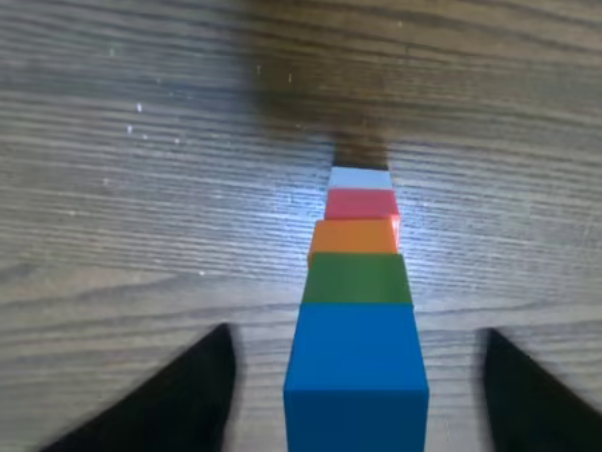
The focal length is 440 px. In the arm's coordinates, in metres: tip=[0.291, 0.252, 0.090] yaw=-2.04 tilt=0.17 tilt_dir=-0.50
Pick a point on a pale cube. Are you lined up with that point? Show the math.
Pale cube: pixel (359, 178)
Going straight down, the gripper lands at: (357, 350)
Offset right in the picture ≈ -0.001 m
Offset up in the picture ≈ 0.017 m
Picture right, in the arm's axes = (cos(yaw), sin(yaw)) = (cos(-2.04), sin(-2.04)) = (-0.452, -0.892)
Picture up, in the arm's axes = (-sin(yaw), cos(yaw)) = (0.892, -0.452)
Move = offset right × picture right + offset up × picture up = -0.001 × (-0.452, -0.892) + 0.017 × (0.892, -0.452) = (0.016, -0.007) m
Goal = tip + move = (0.291, 0.252) + (0.016, -0.007) = (0.307, 0.245) m
Length of the move = √(0.016² + (-0.007)²) = 0.017 m
Lined up (within 0.02 m)? 0.017 < 0.02, so yes
